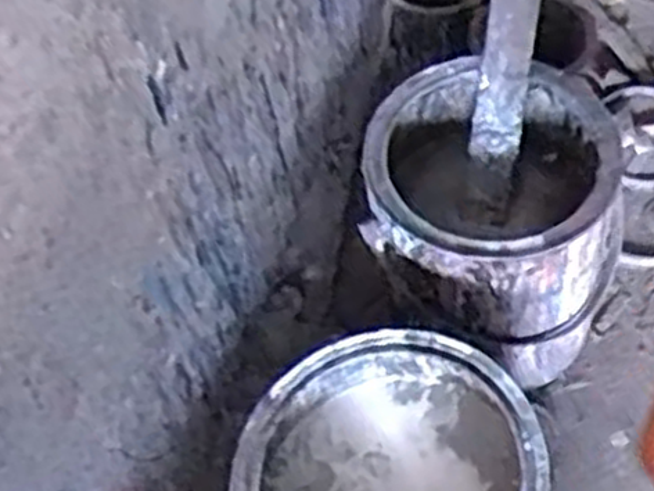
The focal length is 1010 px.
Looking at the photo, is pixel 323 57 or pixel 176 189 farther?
pixel 323 57

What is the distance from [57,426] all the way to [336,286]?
369 mm

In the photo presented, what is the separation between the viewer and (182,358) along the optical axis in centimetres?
67.6

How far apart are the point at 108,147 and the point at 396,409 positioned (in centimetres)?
23.9

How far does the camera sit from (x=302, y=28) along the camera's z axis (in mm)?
785

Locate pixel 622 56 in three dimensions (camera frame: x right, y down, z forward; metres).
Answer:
(0.279, -0.179, 0.922)

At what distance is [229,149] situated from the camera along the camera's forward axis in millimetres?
678

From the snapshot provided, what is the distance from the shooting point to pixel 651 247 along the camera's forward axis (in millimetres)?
818

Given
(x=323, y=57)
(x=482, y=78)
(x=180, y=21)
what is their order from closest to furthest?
(x=180, y=21) < (x=482, y=78) < (x=323, y=57)

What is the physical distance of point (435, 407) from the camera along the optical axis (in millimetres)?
627

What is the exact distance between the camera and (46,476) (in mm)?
528

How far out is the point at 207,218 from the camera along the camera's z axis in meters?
0.667

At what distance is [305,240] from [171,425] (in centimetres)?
25.1

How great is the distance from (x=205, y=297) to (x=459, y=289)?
17.3 centimetres

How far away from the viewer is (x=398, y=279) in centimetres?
67.4

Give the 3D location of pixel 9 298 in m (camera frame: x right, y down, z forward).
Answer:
(-0.132, 0.022, 0.459)

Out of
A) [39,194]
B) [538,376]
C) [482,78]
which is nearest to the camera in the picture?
[39,194]

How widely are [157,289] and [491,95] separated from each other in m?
0.252

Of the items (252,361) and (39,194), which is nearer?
(39,194)

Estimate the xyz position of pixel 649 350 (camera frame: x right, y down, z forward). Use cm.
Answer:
(25.2, 8.3, 77.1)

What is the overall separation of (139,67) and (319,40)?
31.7 cm

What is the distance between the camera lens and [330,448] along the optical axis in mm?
621

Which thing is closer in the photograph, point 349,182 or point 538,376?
point 538,376
